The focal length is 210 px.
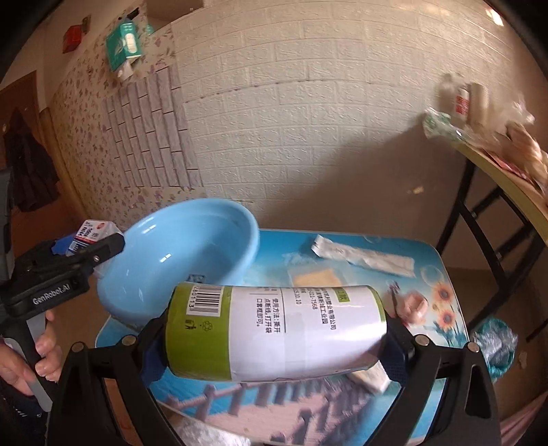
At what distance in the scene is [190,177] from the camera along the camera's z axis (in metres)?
0.906

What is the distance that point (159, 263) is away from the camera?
0.350 m

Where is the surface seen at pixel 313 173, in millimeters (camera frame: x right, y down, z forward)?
(144, -231, 744)

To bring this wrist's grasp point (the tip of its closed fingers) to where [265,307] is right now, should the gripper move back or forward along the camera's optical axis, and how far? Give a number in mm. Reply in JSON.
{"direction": "back", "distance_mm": 45}

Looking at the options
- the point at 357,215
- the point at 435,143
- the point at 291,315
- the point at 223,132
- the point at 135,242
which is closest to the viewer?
the point at 291,315

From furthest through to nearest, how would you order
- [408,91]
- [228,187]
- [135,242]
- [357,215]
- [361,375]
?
1. [228,187]
2. [357,215]
3. [408,91]
4. [135,242]
5. [361,375]

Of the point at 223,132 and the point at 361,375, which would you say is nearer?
the point at 361,375

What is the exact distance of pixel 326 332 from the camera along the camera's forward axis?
0.080 meters

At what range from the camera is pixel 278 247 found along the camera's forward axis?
15.15 inches

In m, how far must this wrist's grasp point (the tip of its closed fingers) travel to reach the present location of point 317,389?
0.154

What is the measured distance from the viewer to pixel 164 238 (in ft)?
1.177

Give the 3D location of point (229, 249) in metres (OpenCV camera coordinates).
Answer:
(-0.076, 0.024, 0.349)

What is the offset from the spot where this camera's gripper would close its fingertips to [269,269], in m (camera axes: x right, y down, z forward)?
(-0.010, 0.019, 0.216)

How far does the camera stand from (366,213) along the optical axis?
2.565 feet

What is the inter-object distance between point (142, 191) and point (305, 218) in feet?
3.146

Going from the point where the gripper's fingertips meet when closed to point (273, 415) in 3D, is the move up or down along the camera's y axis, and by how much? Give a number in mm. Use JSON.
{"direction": "down", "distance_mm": 158}

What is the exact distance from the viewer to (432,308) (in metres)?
0.238

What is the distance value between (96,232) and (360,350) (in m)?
0.232

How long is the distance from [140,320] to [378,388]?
0.258 m

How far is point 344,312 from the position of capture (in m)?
0.086

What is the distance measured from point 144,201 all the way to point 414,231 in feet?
4.824

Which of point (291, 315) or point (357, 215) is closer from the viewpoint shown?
point (291, 315)

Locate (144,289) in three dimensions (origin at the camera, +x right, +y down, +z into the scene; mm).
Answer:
(-226, 92, 305)

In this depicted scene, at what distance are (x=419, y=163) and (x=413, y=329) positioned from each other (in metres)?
0.624

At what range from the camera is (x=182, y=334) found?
0.073 m

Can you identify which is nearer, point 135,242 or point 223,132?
point 135,242
